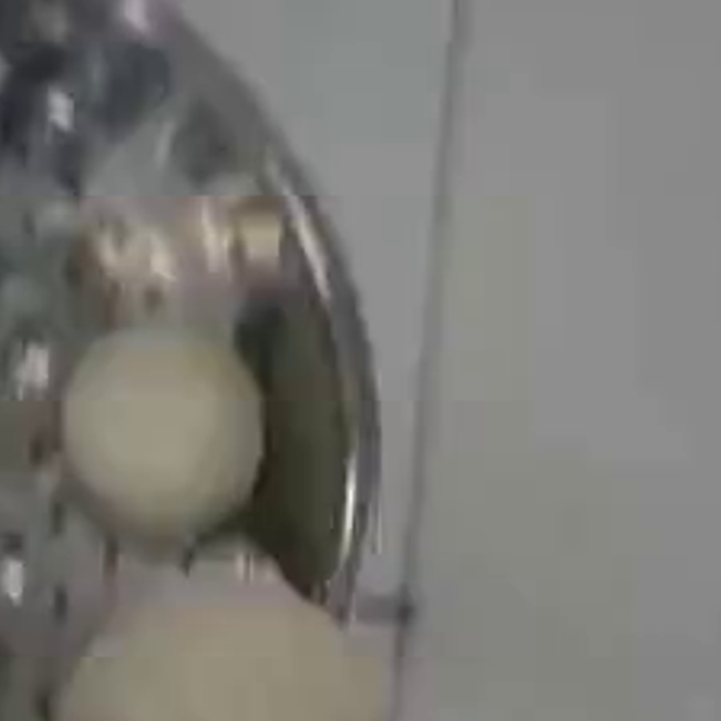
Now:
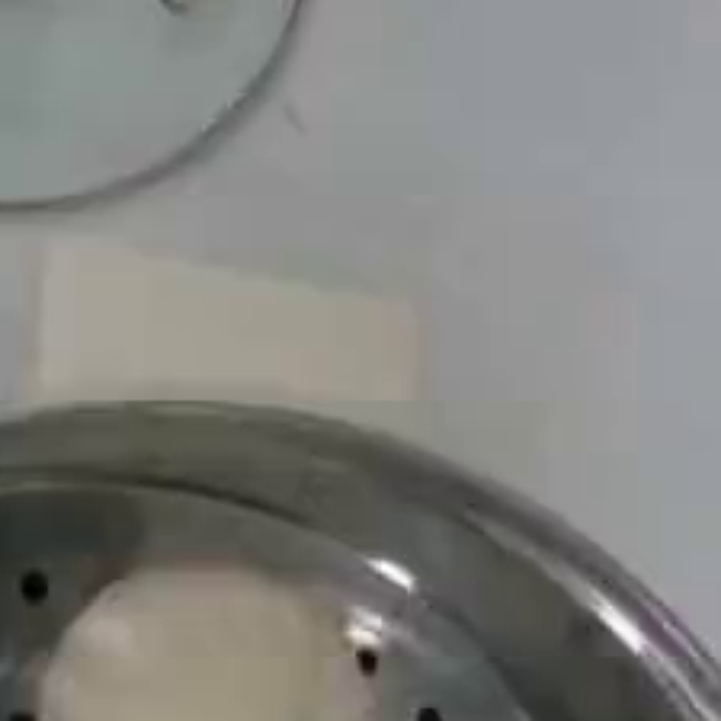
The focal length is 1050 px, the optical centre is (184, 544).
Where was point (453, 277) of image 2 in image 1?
hidden
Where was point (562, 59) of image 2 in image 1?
out of view
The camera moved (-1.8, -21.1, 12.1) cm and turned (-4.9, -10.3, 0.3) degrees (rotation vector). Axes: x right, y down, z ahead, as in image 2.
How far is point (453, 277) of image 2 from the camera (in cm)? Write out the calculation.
Same point in image 1: hidden, so can't triangulate
Estimated depth: about 44.4 cm
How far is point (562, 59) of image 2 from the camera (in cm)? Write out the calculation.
Same point in image 1: out of view, so can't triangulate
Estimated depth: about 46.4 cm
